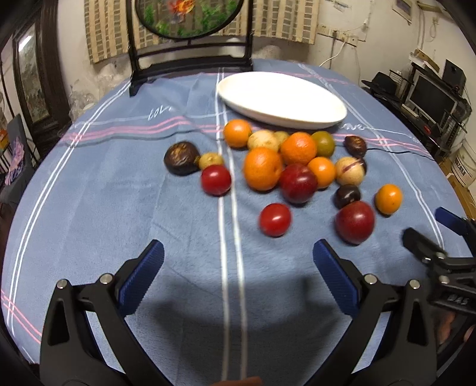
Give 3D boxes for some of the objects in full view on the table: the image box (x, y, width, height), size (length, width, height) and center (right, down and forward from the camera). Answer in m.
- red cherry tomato: [259, 203, 33, 34]; [0.027, 0.024, 0.022]; [0.031, 0.026, 0.156] m
- red cherry tomato: [201, 165, 30, 31]; [0.028, 0.022, 0.023]; [-0.022, -0.010, 0.181] m
- dark brown dried fruit: [164, 141, 36, 35]; [0.041, 0.037, 0.020]; [-0.065, -0.039, 0.203] m

